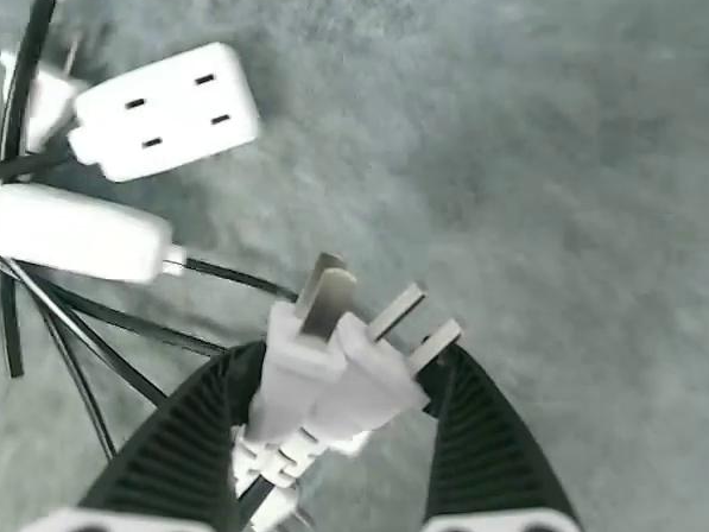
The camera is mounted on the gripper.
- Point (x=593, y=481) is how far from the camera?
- 247 mm
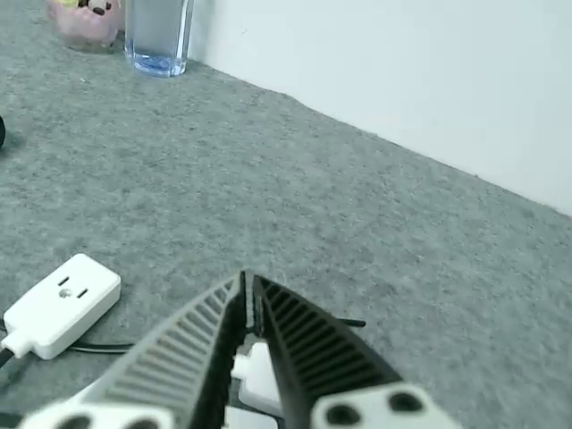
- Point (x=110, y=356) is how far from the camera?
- 205 mm
